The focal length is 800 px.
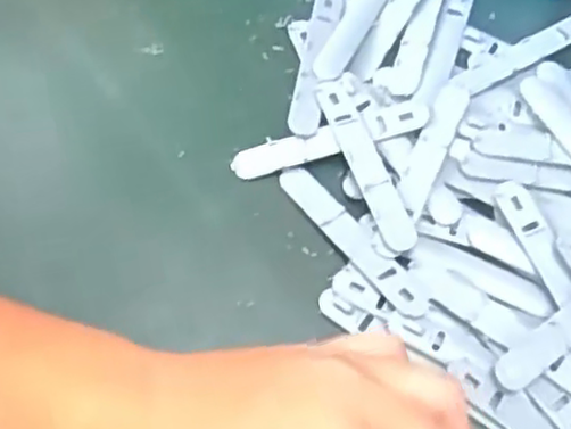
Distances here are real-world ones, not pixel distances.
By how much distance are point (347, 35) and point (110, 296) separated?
0.176 m

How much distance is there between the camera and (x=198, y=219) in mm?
373

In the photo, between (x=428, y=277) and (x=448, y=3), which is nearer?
(x=428, y=277)

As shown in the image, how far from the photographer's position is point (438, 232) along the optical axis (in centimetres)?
36.2

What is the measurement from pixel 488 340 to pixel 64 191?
21.3cm

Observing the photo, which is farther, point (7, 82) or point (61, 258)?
point (7, 82)

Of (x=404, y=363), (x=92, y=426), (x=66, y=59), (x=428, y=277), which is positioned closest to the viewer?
(x=92, y=426)

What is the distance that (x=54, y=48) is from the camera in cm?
43.0

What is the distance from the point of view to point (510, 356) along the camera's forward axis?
1.078 ft

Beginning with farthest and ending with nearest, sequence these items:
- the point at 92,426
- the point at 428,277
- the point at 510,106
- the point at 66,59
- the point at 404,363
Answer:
the point at 66,59, the point at 510,106, the point at 428,277, the point at 404,363, the point at 92,426

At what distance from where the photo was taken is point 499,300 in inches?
13.66

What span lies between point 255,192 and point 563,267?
0.144 meters

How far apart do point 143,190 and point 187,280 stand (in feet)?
0.169

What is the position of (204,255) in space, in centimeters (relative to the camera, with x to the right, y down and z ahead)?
(-3.7, 1.9, 36.5)

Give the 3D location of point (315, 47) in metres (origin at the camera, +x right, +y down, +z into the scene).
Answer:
(0.015, -0.085, 0.406)

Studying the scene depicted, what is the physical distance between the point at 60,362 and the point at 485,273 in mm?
185

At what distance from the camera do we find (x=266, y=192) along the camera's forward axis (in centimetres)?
37.9

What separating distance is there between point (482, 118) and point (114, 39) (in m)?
0.197

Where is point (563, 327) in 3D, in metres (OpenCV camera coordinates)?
(0.118, 0.048, 0.332)

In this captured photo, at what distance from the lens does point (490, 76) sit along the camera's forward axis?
1.305 feet

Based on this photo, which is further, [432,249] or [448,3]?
[448,3]

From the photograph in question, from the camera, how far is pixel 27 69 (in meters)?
0.428

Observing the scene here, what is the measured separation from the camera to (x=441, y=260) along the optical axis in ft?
1.166
